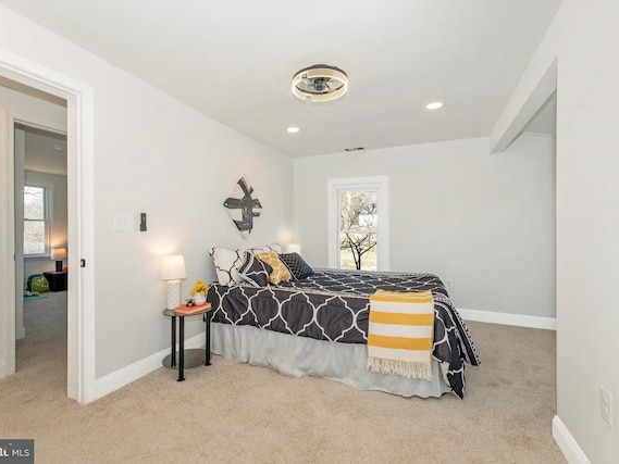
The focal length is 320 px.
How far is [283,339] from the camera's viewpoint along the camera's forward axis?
2.78 meters

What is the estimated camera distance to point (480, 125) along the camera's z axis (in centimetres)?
375

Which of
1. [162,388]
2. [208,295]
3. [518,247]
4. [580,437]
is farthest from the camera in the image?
[518,247]

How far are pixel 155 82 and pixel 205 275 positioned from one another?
1.85m

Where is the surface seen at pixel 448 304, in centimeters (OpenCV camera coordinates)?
(106, 55, 245)

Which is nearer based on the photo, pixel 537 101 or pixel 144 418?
pixel 144 418

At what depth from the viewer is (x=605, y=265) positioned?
1.35 metres

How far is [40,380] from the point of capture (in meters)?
2.52

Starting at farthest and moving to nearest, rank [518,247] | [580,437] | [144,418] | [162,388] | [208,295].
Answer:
[518,247] > [208,295] > [162,388] > [144,418] > [580,437]

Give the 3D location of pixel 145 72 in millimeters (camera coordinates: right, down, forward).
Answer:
(-1284, -1249, 2506)

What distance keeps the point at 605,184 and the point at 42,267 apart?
8.67 metres

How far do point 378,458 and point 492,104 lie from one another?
3.15m

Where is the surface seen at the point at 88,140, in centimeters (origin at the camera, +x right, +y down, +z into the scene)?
(-154, -64, 224)

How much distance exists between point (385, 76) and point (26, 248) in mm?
7678

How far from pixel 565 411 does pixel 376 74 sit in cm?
249

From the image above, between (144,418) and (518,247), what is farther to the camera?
(518,247)

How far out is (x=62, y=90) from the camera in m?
2.12

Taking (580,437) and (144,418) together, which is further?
(144,418)

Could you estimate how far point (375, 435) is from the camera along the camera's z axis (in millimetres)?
1901

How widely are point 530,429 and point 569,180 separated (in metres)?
1.48

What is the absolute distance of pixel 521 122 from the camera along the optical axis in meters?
2.92

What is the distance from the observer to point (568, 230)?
1.69 metres

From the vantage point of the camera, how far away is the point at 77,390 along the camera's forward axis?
2.22 meters
